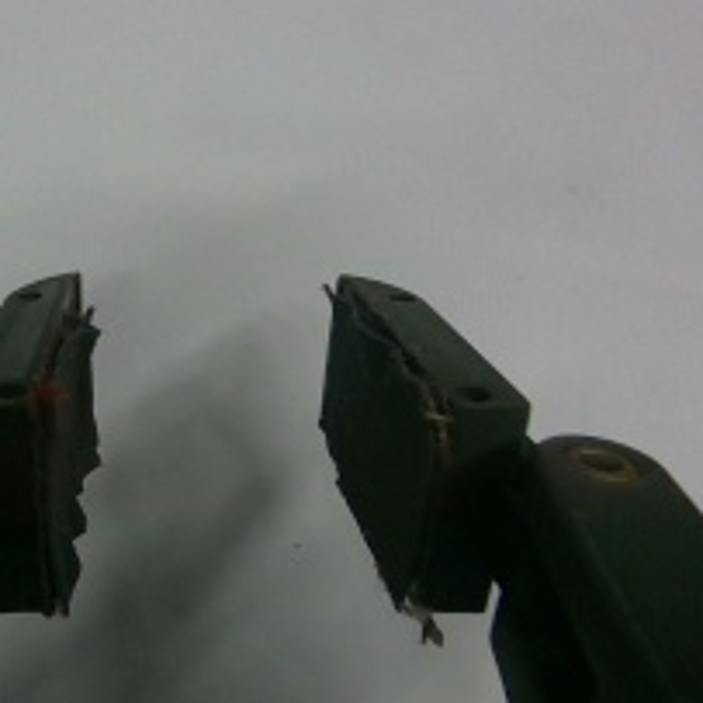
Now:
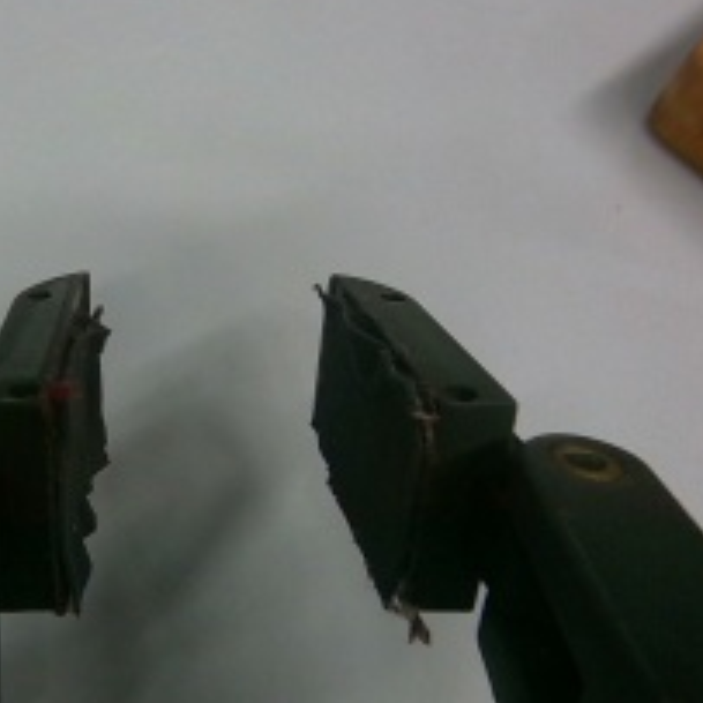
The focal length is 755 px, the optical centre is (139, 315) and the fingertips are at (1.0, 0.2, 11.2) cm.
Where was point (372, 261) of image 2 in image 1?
[380, 253]
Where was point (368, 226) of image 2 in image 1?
[375, 218]
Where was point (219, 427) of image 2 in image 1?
[231, 425]
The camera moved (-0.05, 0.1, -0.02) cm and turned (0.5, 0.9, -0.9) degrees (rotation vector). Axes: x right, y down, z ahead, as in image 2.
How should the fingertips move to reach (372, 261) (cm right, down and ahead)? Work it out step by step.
Same point in image 1: (380, 253)
Lens distortion: small
With the camera's turn undone = (380, 253) rotated by (-0.5, -0.9, 0.9) degrees = (368, 264)
Shift in x = 368 - 372 = -4 px, too small to triangulate
Depth ~ 13.9 cm
Right of the camera = (x - centre x) * depth / focal length = (372 - 139) * 13.9 / 755 = 4.3 cm
Down from the camera = (y - centre y) * depth / focal length = (261 - 315) * 13.9 / 755 = -1.0 cm
From the fingertips = (right, down, depth) - fingertips = (4.3, -1.0, 13.9) - (1.0, 0.2, 11.2) = (3.3, -1.2, 2.7) cm
Between the fingers? no
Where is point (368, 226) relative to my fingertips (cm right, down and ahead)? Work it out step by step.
Same point in image 1: (375, 218)
Lens distortion: small
With the camera's turn undone = (375, 218) rotated by (-0.5, -0.9, 0.9) degrees = (363, 229)
Shift in x = 363 - 368 = -5 px, too small to triangulate
Depth ~ 14.3 cm
Right of the camera = (x - centre x) * depth / focal length = (368 - 139) * 14.3 / 755 = 4.3 cm
Down from the camera = (y - centre y) * depth / focal length = (226 - 315) * 14.3 / 755 = -1.7 cm
From the fingertips = (right, down, depth) - fingertips = (4.3, -1.7, 14.3) - (1.0, 0.2, 11.2) = (3.3, -1.9, 3.1) cm
Between the fingers? no
